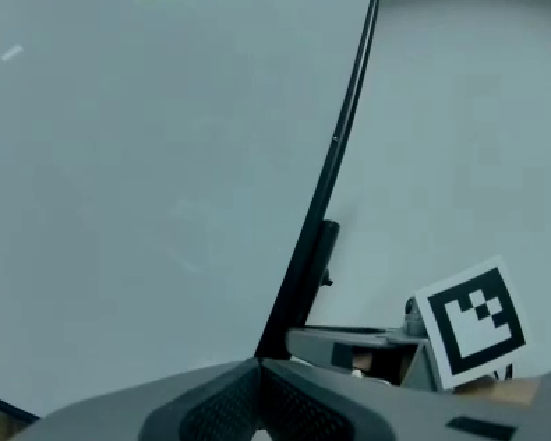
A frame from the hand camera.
camera depth of the surface at (368, 307): 611 millimetres
depth at the surface at (426, 105): 769 millimetres
estimated depth of the surface at (366, 105): 944 millimetres
depth at the surface at (353, 295): 655 millimetres
the surface at (410, 214) range from camera: 658 millimetres
the surface at (412, 274)/the surface at (380, 229) closer to camera: the surface at (412, 274)
